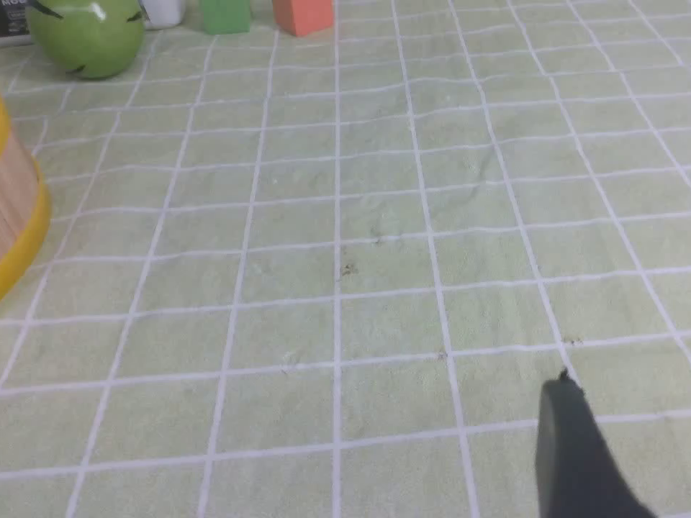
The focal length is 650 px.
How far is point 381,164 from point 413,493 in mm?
207

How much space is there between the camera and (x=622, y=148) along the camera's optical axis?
372 millimetres

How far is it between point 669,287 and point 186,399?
0.717 ft

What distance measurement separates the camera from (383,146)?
1.308ft

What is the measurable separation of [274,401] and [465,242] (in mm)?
126

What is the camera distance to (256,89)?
1.528 ft

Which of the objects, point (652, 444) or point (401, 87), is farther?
point (401, 87)

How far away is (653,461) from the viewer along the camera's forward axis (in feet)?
0.761

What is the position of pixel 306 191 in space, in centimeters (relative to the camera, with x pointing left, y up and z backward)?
(2.2, 3.8, -37.2)

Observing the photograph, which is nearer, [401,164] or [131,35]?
[401,164]

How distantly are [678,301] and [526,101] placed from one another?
0.604 ft

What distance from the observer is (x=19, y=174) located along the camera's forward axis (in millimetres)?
348

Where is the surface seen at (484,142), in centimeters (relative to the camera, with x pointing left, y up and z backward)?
(-8.4, 7.0, -39.1)

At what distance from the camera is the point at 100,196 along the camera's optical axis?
1.274 feet

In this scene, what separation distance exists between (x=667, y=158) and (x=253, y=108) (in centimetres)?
26.1

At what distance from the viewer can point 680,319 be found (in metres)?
0.278

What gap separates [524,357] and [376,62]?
284mm

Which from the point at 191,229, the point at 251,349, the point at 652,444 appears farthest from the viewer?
the point at 191,229

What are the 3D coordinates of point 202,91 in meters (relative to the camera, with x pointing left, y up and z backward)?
(0.101, 0.120, -0.471)

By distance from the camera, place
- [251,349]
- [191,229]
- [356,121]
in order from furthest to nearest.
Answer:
1. [356,121]
2. [191,229]
3. [251,349]

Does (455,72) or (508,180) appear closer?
(508,180)

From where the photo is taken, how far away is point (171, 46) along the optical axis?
532mm

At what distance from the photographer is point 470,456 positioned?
0.241 m
